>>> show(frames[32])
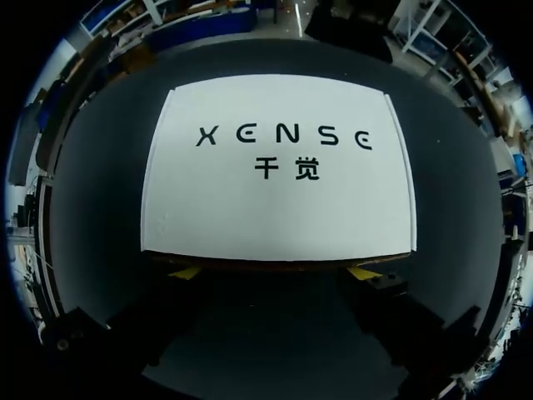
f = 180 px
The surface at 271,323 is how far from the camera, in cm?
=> 13 cm
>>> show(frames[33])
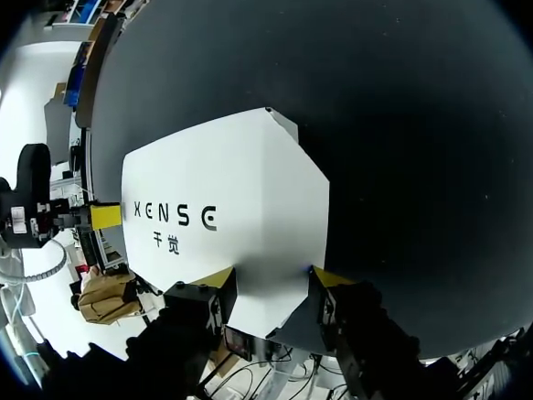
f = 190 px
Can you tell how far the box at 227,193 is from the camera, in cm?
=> 11 cm
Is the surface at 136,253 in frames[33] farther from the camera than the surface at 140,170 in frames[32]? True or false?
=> true
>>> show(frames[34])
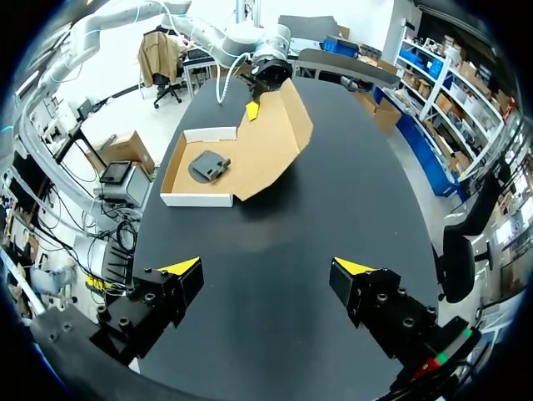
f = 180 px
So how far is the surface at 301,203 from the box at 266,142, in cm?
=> 14 cm
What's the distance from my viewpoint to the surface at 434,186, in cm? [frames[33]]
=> 9 cm
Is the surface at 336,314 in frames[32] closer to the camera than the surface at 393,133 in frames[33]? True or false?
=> false
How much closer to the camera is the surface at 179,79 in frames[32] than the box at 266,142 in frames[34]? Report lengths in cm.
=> 13 cm
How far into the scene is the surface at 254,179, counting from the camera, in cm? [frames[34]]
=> 29 cm
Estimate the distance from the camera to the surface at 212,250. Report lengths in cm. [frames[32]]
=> 9 cm
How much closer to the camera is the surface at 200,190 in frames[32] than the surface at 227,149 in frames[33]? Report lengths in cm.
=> 2 cm
